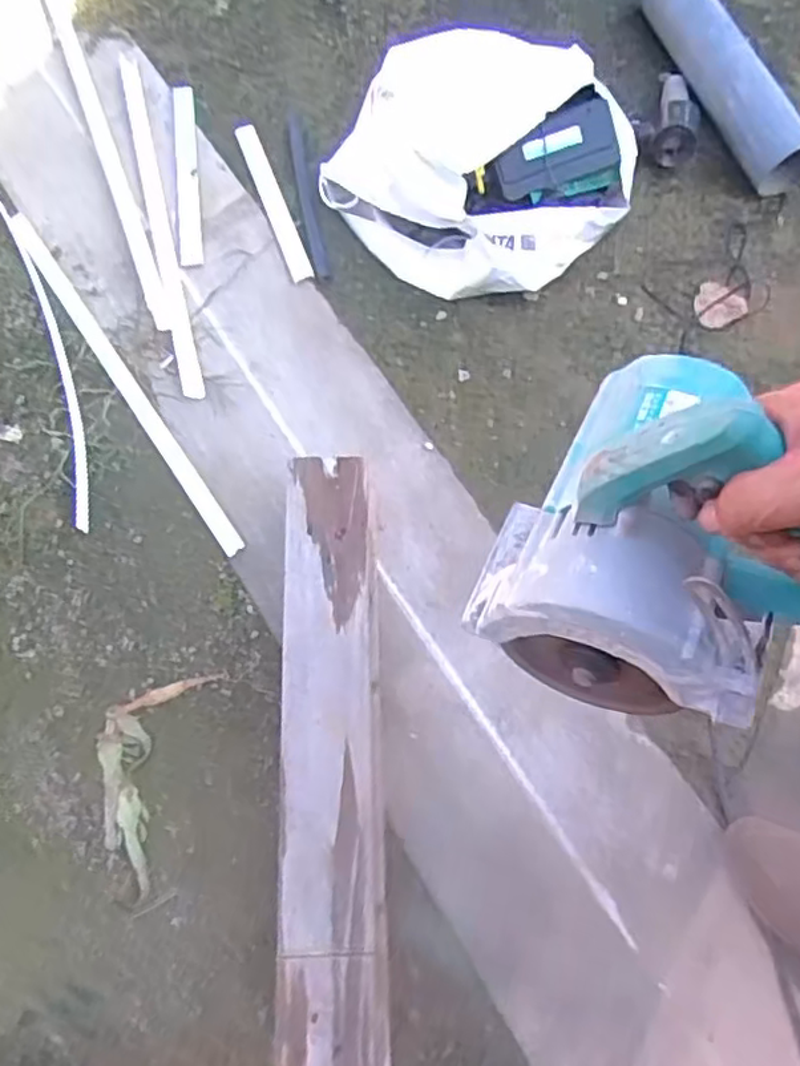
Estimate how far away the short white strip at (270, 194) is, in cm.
110.8
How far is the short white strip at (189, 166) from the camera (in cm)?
112.7
